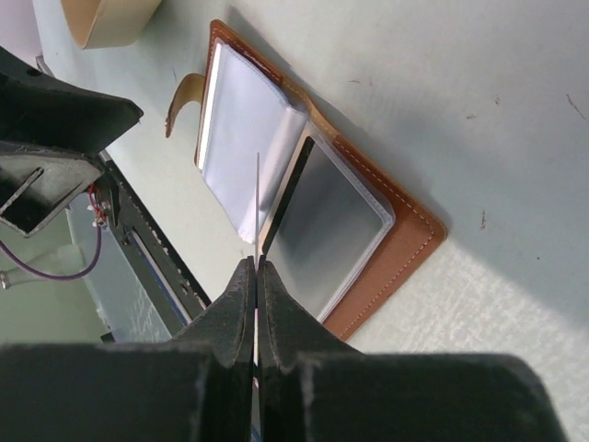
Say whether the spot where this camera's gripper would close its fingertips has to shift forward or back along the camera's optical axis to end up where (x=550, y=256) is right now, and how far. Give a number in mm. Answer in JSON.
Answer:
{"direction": "back", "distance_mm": 27}

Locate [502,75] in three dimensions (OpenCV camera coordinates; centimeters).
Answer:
(5.9, -4.2, 11.8)

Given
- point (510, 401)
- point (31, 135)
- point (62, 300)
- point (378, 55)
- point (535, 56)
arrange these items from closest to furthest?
point (510, 401), point (535, 56), point (378, 55), point (31, 135), point (62, 300)

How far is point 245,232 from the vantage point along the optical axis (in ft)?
0.769

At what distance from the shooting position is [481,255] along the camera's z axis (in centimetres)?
13.8

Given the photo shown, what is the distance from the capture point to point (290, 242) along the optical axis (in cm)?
20.5

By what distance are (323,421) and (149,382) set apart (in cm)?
1.4

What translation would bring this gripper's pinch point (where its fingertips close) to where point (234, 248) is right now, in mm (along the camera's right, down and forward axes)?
(-29, 2, 129)

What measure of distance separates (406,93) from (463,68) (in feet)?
0.070

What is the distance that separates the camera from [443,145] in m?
0.138

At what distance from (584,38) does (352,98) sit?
0.250 ft

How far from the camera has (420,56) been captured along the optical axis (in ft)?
0.443

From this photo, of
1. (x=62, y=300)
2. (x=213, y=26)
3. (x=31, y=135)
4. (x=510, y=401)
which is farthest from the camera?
(x=62, y=300)

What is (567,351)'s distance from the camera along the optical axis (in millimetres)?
126

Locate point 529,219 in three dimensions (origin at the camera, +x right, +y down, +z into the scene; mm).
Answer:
(70, 0, 123)

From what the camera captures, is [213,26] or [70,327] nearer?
[213,26]

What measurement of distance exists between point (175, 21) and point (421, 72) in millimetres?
186

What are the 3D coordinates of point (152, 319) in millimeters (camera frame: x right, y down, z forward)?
(-186, 128, 505)

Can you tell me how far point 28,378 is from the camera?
0.096 ft

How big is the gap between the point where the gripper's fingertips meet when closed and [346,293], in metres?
0.055

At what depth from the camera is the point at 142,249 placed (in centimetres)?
46.3

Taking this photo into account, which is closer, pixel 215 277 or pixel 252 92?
pixel 252 92

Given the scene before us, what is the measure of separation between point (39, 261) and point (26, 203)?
73.9 cm

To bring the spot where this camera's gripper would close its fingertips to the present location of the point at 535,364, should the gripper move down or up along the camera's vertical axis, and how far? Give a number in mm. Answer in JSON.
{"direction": "down", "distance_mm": 30}

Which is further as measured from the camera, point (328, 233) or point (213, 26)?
point (213, 26)

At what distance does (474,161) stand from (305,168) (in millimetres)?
72

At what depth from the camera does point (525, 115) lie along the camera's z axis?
11.6 cm
